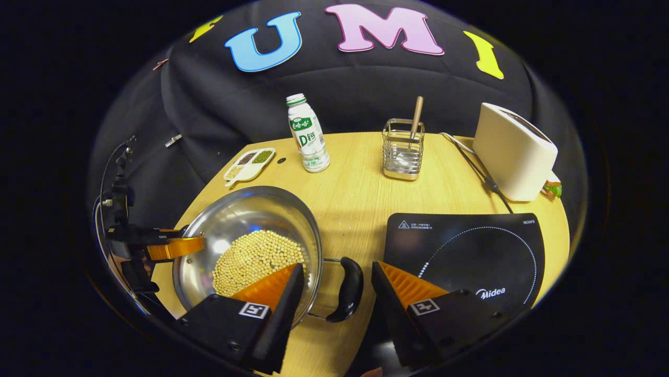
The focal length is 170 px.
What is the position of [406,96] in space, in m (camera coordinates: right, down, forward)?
(0.256, -0.389, 0.472)

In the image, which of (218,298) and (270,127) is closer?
(218,298)

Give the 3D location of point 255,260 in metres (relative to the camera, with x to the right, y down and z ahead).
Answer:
(-0.123, 0.118, 0.220)

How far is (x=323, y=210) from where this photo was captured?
0.311 metres

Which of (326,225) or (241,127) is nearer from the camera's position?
(326,225)

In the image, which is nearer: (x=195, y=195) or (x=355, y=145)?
(x=355, y=145)

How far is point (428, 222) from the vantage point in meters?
0.188

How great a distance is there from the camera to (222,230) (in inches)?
9.82

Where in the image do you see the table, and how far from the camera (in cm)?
(355, 199), 31.5 cm

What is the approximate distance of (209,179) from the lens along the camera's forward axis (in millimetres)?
753

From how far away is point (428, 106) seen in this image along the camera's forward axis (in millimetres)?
475

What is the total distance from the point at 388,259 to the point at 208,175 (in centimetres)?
96.0

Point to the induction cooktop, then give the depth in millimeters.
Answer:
(471, 245), 147 millimeters

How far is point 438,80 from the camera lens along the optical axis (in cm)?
38.3

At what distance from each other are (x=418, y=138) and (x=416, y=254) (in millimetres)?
206

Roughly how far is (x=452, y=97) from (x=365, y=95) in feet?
1.118

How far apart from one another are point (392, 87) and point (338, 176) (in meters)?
0.433

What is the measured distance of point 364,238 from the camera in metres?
0.250

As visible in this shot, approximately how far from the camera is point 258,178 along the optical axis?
0.445m

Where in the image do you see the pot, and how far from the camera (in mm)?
[251, 245], 240 mm
